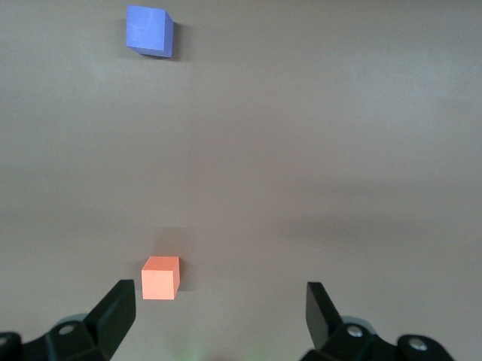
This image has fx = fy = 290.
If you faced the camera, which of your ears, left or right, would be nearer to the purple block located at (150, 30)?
right

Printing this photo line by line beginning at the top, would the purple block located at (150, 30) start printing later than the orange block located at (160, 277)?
no

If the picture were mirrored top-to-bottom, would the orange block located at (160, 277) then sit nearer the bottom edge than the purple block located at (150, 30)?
no

